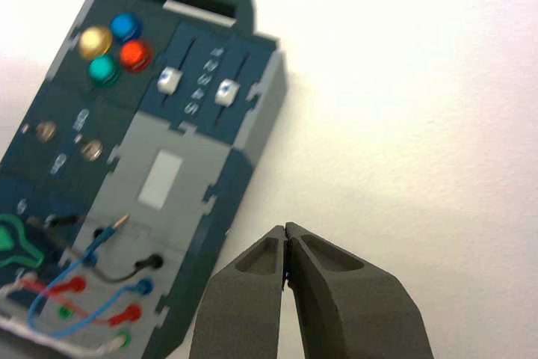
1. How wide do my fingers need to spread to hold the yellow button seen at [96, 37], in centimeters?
3.2cm
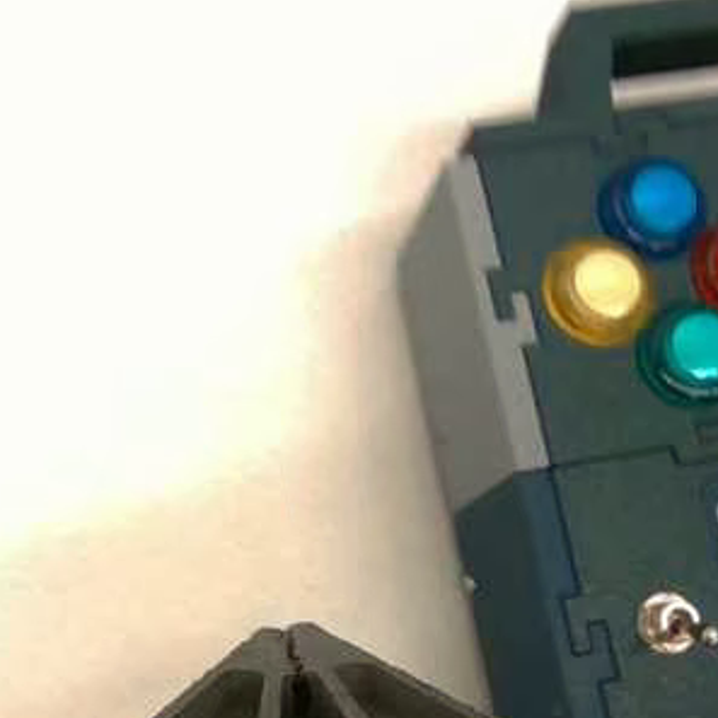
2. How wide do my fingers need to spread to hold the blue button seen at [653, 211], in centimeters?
2.8cm
